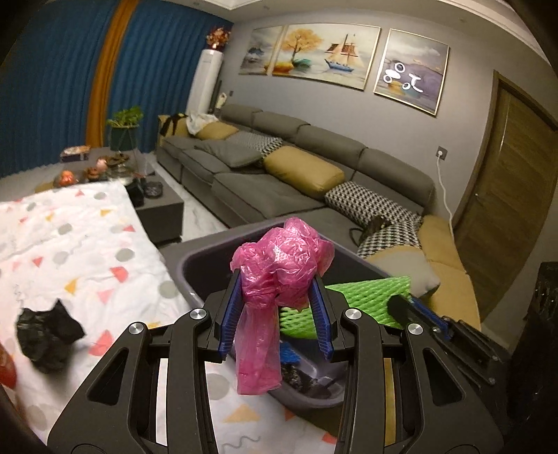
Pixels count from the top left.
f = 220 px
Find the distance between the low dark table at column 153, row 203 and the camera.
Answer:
0.85 m
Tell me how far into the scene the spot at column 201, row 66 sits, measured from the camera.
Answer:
2.35 m
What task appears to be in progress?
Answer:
The gripper appears to be placing crumpled waste into a bin.
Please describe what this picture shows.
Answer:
The picture shows a gripper holding a crumpled pink plastic item over a dark bin beside a table with a patterned cloth, with a sofa and wall pictures in the background of a living room.
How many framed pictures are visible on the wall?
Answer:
Three framed pictures
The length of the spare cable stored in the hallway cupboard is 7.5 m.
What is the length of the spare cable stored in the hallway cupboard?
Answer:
7.5 m
